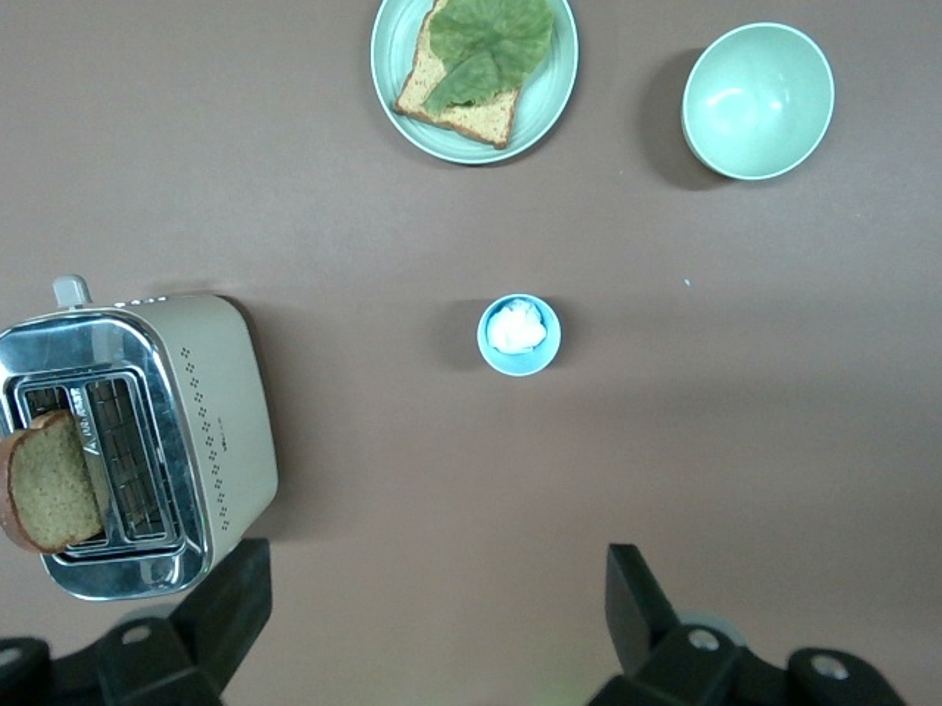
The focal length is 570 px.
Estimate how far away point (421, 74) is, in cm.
54.6
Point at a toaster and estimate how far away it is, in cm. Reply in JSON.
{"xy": [221, 427], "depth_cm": 51.3}
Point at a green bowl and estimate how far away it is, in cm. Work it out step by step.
Pixel: (757, 100)
Endpoints: (682, 101), (833, 101)
Apparent size = 833 − 682 = 151 px
Real size ≈ 13.9 cm
Distance = focal length × real size ÷ apparent size = 570 × 13.9 ÷ 151 = 52.5 cm
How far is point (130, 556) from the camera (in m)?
0.48
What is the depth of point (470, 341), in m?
0.61
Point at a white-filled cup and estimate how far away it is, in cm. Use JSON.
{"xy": [518, 336], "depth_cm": 56.9}
